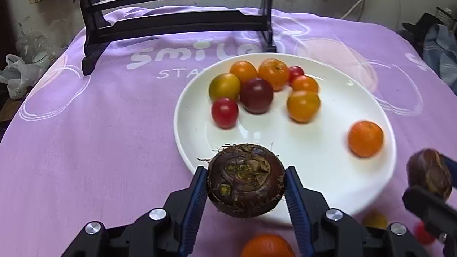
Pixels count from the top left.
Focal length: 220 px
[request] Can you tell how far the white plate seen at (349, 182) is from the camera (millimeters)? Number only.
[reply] 207
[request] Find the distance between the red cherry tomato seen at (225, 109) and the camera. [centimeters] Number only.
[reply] 23.6
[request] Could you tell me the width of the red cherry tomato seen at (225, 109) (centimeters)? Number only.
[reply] 2.8
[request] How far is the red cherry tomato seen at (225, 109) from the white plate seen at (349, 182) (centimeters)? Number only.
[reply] 15.4
